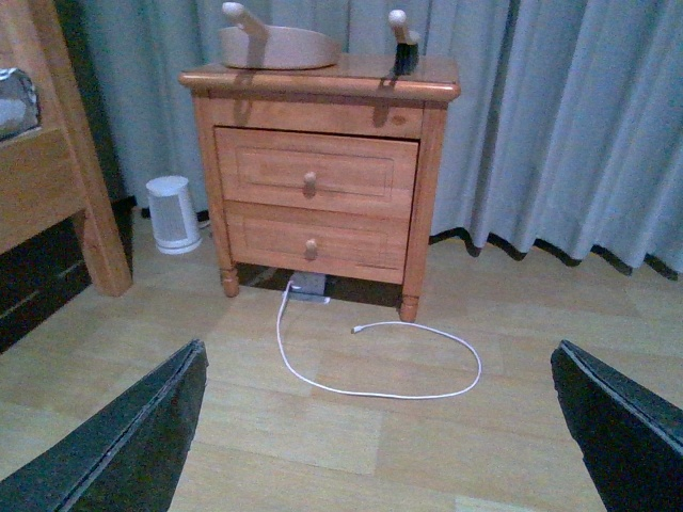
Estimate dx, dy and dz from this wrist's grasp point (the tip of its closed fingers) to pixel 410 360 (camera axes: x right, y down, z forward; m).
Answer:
(0.129, 0.176, 0.752)

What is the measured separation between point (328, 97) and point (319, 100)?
0.053ft

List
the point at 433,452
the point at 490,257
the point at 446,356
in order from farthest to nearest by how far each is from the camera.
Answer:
the point at 490,257 → the point at 446,356 → the point at 433,452

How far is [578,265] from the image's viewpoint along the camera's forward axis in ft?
3.724

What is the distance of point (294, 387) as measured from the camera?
792mm

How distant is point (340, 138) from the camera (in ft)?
2.454

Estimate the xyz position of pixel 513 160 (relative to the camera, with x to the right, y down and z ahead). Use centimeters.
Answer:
(43.2, -25.3, 106.3)

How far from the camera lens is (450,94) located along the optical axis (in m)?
0.643

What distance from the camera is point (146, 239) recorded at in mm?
1278

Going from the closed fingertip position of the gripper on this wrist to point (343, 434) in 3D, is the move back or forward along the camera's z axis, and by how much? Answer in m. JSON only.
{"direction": "forward", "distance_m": 0.607}

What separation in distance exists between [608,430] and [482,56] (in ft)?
3.326

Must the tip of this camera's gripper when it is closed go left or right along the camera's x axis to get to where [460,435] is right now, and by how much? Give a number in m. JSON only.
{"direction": "right", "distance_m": 0.191}

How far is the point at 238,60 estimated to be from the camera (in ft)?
2.362

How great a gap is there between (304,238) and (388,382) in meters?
0.331

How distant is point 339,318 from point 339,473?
37.2 cm

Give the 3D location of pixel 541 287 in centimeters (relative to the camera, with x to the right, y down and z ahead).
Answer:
(50.1, 6.6, 106.1)

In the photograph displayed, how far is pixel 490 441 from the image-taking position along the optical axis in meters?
0.705

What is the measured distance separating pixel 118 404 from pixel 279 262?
0.861 meters

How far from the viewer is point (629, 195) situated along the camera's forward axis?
3.409 feet

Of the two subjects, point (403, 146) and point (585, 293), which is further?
point (585, 293)

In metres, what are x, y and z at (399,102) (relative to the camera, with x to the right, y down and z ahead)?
(0.094, -0.258, 0.689)

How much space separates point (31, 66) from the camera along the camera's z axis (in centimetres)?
74.7

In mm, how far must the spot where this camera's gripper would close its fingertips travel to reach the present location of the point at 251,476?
639

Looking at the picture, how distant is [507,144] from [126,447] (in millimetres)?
1111

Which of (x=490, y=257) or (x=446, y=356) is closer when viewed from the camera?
(x=446, y=356)

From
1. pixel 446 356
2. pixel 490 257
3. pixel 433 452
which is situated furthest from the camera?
pixel 490 257
